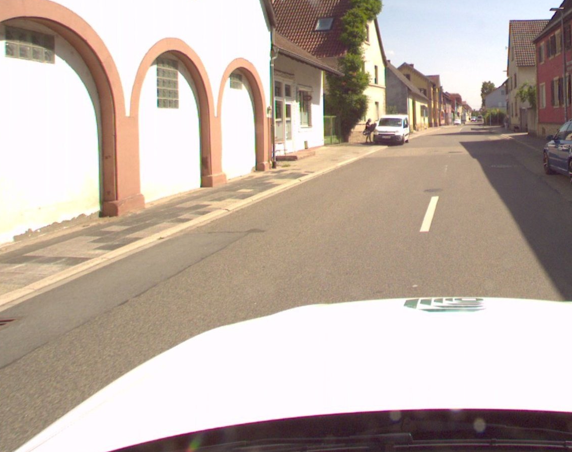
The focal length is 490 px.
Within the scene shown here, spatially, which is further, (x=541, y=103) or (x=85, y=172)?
(x=541, y=103)

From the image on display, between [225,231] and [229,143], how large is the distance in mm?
6610

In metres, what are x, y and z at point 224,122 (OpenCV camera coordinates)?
(-1.53, -2.66, 13.57)

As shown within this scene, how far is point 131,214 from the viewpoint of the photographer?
9.55m

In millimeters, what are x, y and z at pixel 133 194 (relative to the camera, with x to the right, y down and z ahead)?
(-2508, -618, 9779)

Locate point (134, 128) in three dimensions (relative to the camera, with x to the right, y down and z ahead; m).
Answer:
(-2.56, -1.75, 9.63)

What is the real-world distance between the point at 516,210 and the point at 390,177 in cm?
526

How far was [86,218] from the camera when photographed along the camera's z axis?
30.0ft

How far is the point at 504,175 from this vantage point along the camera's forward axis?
11035mm

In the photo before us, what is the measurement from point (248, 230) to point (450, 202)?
3.32 meters

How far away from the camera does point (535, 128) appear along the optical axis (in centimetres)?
3000

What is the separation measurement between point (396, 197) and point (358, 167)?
20.8 ft

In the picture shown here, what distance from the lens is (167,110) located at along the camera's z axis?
1109cm

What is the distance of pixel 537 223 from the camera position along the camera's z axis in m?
6.27

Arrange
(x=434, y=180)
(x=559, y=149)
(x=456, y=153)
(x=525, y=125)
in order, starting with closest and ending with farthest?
(x=559, y=149)
(x=434, y=180)
(x=456, y=153)
(x=525, y=125)

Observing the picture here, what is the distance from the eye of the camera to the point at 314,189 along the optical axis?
11312mm

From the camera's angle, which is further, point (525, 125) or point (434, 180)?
point (525, 125)

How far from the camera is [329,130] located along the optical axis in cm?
3013

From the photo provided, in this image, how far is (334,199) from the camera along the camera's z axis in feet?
31.8

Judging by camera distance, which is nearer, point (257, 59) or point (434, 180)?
point (434, 180)

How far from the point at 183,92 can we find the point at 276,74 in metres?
8.30

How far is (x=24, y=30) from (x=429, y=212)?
617 cm

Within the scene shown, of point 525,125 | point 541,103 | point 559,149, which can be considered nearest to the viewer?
point 559,149
